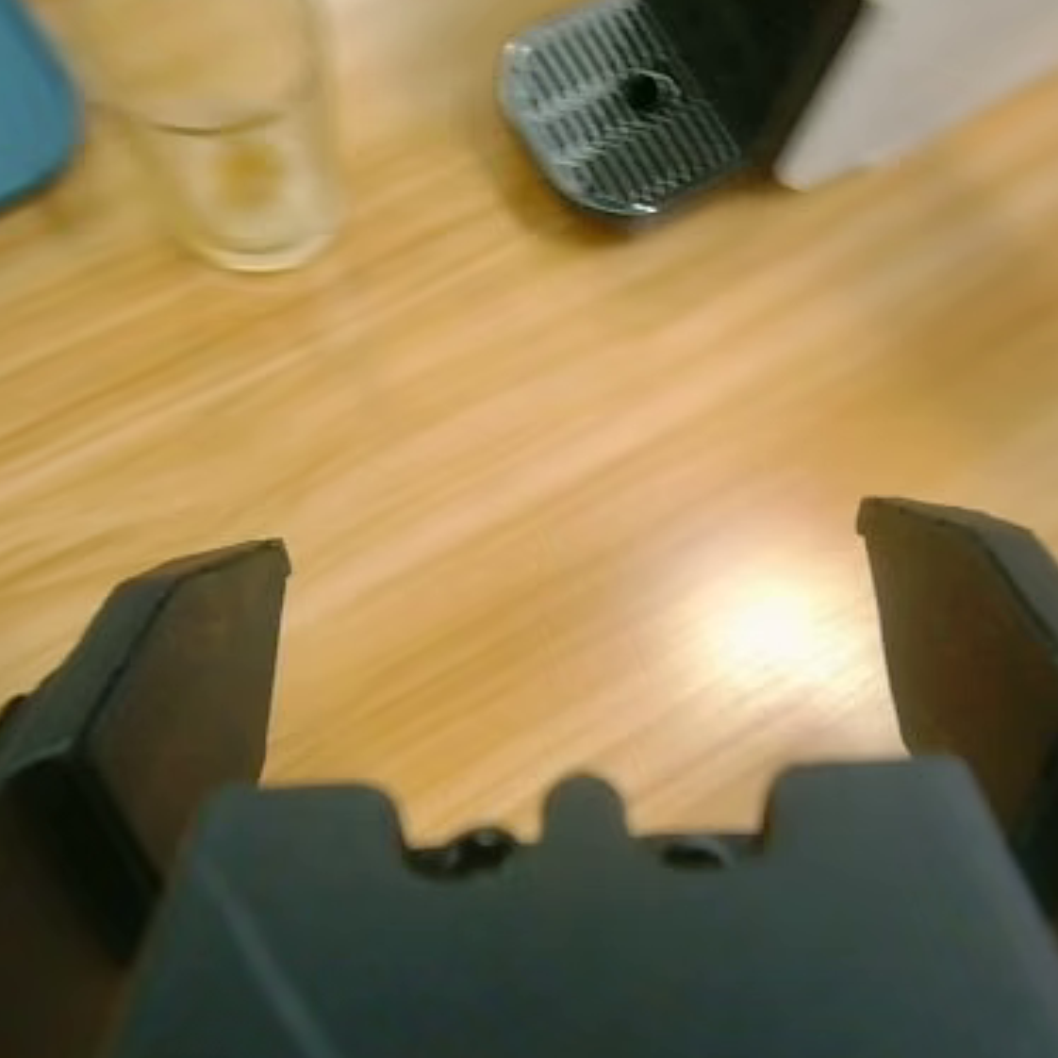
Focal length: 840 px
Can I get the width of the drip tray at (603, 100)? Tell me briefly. Best guess: 0.069 m.
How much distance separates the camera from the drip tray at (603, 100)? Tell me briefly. Roughly 0.321 m from the viewpoint.
